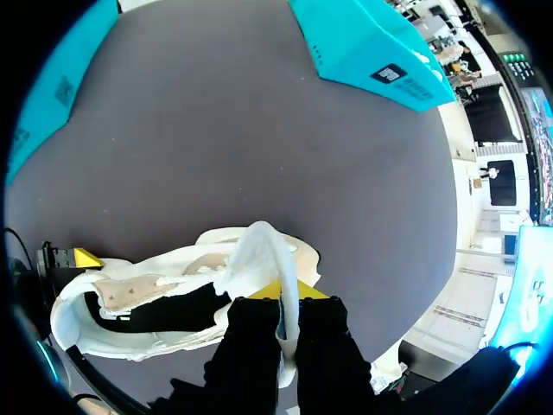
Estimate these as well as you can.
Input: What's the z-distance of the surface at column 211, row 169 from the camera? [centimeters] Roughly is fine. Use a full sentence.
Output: The surface at column 211, row 169 lies at roughly 18cm from the camera.
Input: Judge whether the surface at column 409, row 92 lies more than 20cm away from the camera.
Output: Yes
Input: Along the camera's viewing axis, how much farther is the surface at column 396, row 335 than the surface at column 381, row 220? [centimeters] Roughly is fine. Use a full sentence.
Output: How much farther the surface at column 396, row 335 is than the surface at column 381, row 220 from the camera: 7cm.
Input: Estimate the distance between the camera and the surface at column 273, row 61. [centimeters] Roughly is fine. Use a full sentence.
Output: From the viewpoint of this photo, the surface at column 273, row 61 is 20cm away.
